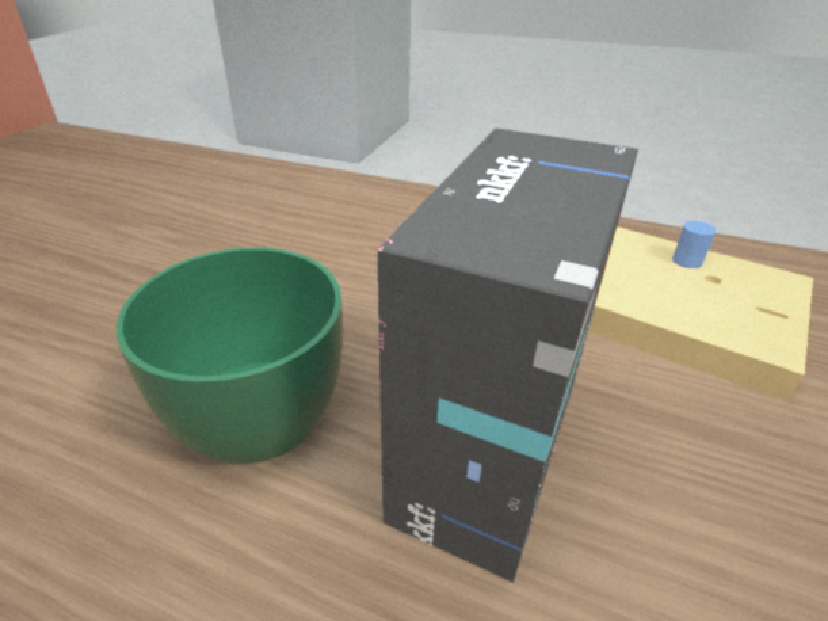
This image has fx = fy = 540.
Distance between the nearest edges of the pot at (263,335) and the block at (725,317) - 16.7 centimetres
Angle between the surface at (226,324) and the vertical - 14 degrees
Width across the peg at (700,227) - 2.1 centimetres
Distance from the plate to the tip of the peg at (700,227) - 3.0 centimetres
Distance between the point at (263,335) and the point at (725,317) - 30.6 centimetres
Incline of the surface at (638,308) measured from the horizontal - 0 degrees
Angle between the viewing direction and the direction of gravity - 52 degrees
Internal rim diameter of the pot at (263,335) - 10.8 centimetres
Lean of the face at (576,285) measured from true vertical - 90 degrees
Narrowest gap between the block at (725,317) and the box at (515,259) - 7.1 centimetres
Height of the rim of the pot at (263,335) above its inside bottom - 7.8 centimetres
